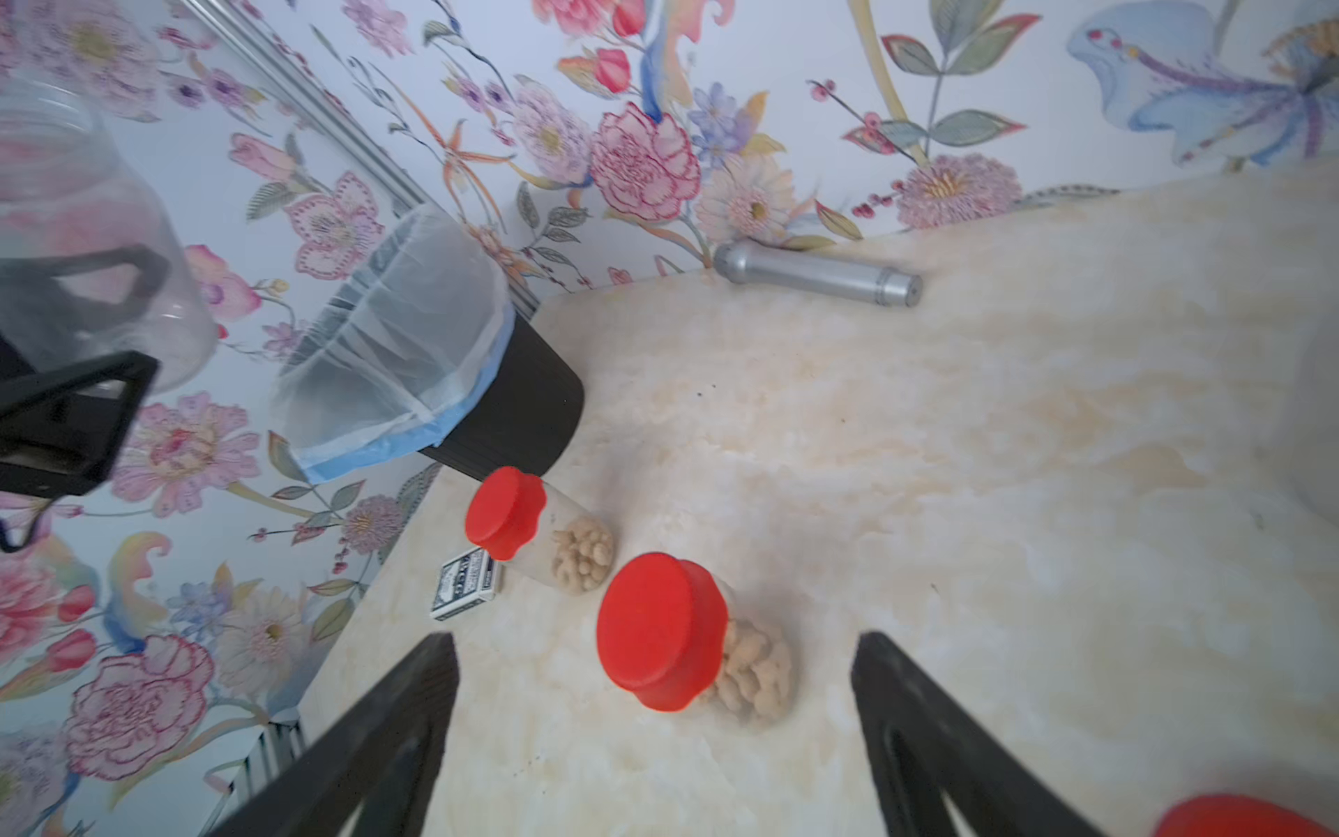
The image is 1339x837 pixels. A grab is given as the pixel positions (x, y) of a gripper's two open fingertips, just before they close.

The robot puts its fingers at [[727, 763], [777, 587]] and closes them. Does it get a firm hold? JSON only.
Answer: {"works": false, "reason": "misses"}

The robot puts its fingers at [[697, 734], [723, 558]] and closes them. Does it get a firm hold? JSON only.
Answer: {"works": true}

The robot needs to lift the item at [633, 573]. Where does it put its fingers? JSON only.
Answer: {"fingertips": [[644, 725], [702, 551]]}

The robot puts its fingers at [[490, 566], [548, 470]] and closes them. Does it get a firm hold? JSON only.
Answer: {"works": true}

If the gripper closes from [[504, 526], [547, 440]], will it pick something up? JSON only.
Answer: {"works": false, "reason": "finger_hits_object"}

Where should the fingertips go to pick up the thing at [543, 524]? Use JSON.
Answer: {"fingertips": [[492, 571], [547, 470]]}

